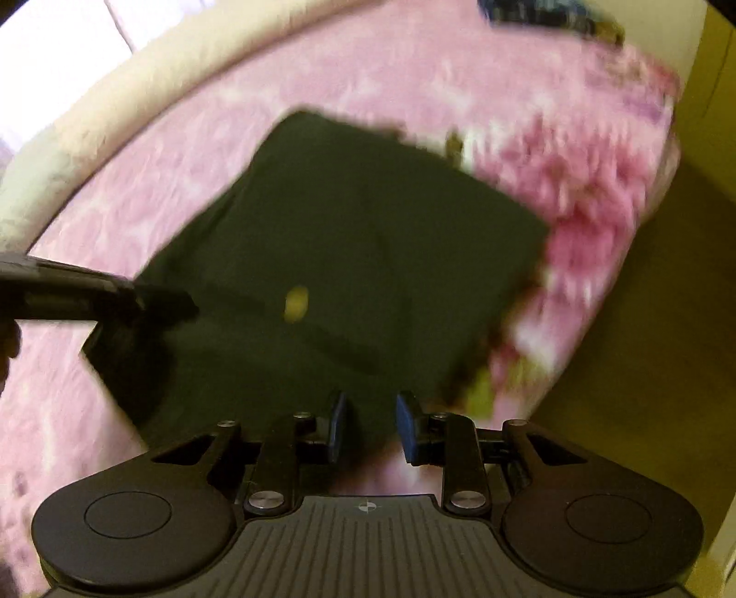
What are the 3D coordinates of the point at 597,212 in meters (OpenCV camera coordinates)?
(0.189, -0.087, 0.229)

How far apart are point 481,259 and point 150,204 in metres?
0.386

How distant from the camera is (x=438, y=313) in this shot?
0.637 ft

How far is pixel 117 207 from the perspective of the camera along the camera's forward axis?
371 mm

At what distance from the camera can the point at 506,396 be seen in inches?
7.21

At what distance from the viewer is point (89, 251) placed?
0.343m

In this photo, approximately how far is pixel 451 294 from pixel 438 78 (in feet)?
1.082

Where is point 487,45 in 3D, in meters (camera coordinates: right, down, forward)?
(0.191, -0.436, 0.398)

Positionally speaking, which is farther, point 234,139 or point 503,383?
point 234,139

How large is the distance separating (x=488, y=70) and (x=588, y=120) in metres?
0.156

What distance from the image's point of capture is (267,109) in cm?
39.0

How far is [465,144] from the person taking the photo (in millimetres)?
284

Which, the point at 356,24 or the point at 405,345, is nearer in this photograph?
the point at 405,345

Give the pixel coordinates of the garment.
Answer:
(340, 257)

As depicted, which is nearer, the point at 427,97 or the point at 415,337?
the point at 415,337

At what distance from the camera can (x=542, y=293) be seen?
0.681 ft

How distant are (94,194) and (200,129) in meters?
0.224

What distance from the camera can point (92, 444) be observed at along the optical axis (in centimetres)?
21.7
